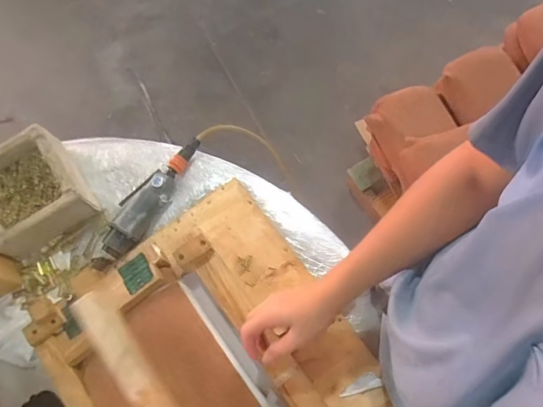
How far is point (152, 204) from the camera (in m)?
0.713
